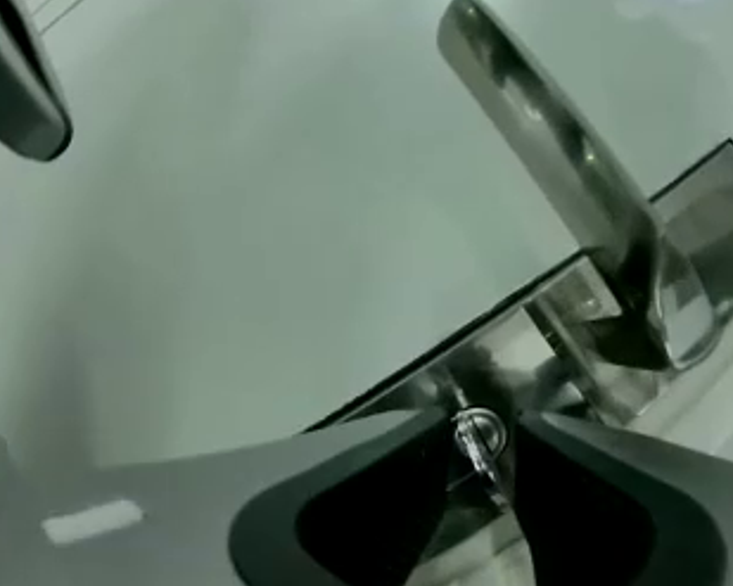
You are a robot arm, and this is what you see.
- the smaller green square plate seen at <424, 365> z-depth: Not in frame
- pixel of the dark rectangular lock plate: <727, 233>
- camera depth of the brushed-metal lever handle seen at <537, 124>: 82 millimeters
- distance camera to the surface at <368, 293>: 157 millimeters
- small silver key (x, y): <480, 447>
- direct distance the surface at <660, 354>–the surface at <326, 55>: 213 millimeters
